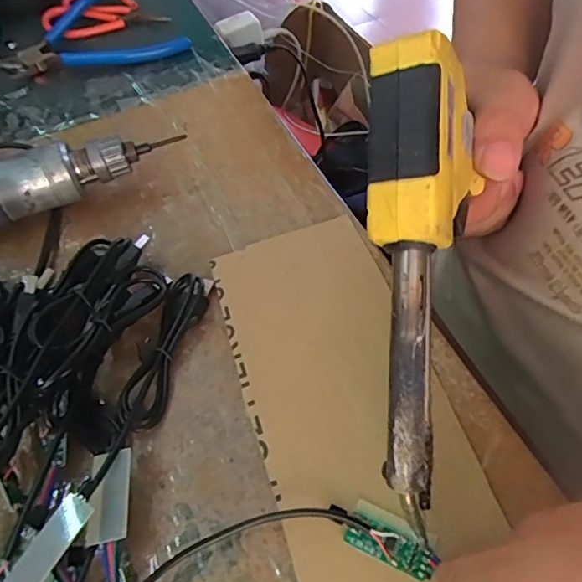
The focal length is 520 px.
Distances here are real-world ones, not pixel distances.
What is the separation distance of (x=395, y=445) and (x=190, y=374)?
0.115 metres

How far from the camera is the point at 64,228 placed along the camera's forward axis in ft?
1.050

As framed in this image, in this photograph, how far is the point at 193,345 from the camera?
0.880 ft

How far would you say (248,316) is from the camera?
26.9cm

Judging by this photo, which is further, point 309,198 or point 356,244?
point 309,198

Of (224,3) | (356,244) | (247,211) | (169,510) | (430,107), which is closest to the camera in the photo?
(430,107)

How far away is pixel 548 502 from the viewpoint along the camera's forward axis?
0.693 ft

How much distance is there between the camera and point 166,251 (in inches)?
12.00

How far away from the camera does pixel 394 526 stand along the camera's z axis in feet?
0.683

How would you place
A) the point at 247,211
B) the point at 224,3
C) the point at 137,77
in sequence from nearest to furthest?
the point at 247,211 → the point at 137,77 → the point at 224,3

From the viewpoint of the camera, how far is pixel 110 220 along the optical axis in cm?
32.2

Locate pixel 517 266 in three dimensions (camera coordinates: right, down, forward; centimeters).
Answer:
(11.5, -1.2, 25.8)

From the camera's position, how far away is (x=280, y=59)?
645 millimetres

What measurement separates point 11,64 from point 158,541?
0.394 metres

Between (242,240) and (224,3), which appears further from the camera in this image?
(224,3)

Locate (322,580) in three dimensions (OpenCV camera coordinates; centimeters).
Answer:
(1.2, 10.7, 20.1)

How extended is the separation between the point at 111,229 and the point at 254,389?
143 millimetres

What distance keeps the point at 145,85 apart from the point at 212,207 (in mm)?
151

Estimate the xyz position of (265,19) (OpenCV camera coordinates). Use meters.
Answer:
(-0.031, -0.328, 0.608)

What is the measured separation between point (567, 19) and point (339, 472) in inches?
9.04

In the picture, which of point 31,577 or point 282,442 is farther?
point 282,442

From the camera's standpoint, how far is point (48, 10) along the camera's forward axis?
45.8 centimetres

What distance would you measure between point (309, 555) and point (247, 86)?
31.7 centimetres
